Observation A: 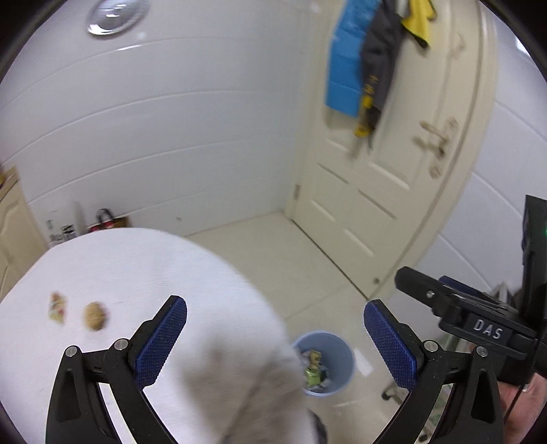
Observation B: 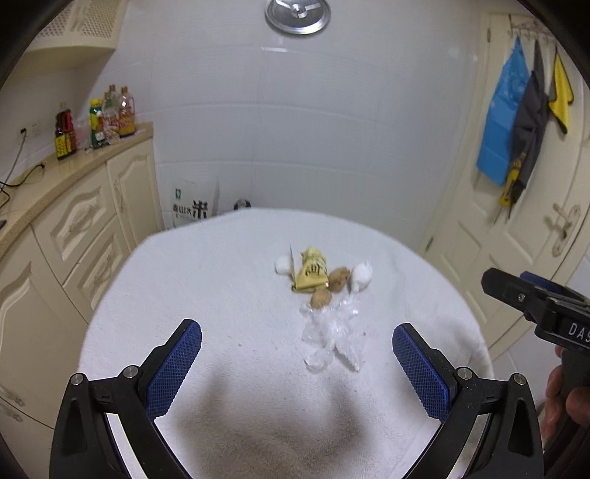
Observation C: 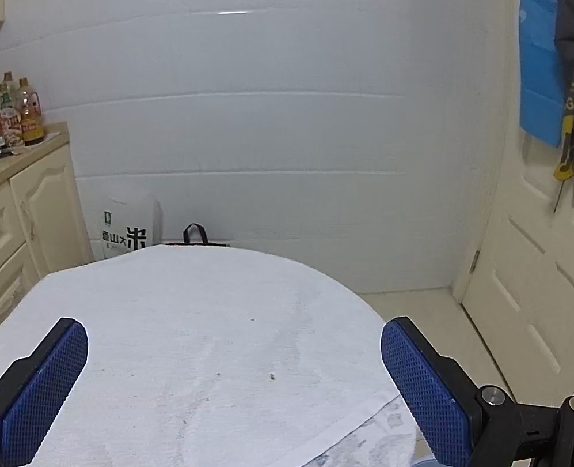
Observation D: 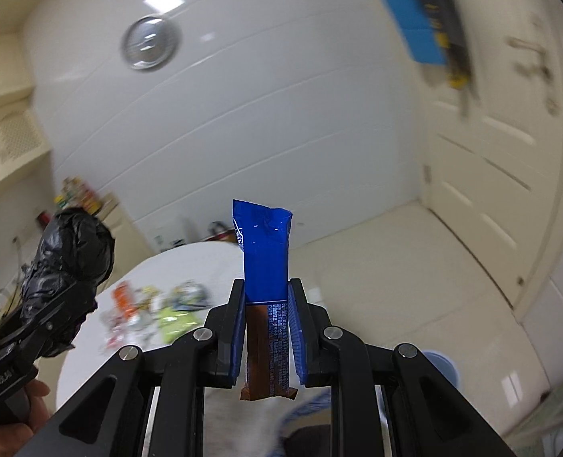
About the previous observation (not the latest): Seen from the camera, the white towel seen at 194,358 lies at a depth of 15.2 in.
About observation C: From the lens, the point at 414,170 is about 51.8 in away.
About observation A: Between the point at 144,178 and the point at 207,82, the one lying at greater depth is the point at 144,178.
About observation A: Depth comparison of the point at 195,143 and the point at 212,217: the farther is the point at 212,217.
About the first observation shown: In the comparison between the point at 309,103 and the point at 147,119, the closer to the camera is the point at 147,119.
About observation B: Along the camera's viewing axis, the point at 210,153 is 37.7 in out.
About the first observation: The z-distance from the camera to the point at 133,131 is 25.9 in.
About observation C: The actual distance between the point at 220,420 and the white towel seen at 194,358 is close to 3.6 in.
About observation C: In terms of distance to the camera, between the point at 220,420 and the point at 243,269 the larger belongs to the point at 243,269.
